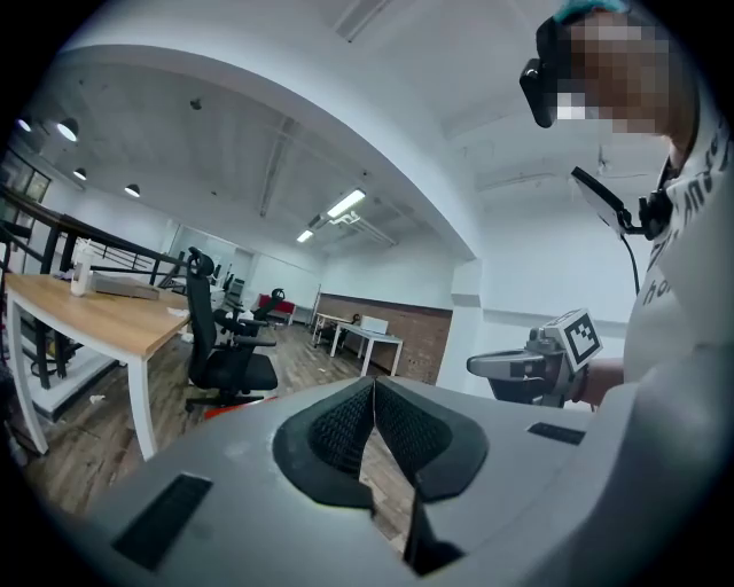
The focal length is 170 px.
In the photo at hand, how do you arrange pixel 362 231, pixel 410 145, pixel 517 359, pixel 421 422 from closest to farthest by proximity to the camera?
1. pixel 421 422
2. pixel 517 359
3. pixel 410 145
4. pixel 362 231

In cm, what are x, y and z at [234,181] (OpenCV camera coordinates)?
(-374.7, -300.8, 354.9)

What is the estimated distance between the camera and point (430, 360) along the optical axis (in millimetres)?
2618

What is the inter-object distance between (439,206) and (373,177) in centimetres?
180.3

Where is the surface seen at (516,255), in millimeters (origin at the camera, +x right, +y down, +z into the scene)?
(1931, -487, 1904)

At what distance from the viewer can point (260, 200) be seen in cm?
421.5

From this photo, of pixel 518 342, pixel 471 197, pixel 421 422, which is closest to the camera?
pixel 421 422

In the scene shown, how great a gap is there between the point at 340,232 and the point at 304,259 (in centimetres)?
207.0

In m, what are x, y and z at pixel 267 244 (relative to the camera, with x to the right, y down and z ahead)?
(-3.557, -1.605, 5.342)

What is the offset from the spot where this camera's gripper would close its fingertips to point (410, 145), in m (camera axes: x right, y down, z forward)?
(0.334, -1.367, 1.157)

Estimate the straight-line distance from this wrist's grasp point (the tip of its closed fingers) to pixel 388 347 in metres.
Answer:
3.427

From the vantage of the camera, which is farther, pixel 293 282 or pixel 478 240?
pixel 293 282

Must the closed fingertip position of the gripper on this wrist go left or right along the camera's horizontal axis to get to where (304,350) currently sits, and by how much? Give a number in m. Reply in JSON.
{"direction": "left", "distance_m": 1.368}

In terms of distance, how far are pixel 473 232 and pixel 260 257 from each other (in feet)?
19.416

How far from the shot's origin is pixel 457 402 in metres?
0.064

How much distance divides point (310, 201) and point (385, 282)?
2.784 meters

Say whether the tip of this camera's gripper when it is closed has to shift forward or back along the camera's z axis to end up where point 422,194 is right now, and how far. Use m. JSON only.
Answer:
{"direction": "forward", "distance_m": 1.260}

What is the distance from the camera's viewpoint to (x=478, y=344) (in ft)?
6.759

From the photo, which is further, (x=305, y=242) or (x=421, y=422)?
(x=305, y=242)

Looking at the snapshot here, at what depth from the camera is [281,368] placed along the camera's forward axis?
2159 millimetres

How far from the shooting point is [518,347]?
171.5 cm

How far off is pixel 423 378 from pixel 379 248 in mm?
3100

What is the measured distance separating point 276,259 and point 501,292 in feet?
20.079

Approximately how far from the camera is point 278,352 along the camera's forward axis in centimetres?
272.6

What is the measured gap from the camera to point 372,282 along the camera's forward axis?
4.143 meters

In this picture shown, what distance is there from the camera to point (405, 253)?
359.0 centimetres

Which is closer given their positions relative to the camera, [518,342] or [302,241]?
[518,342]
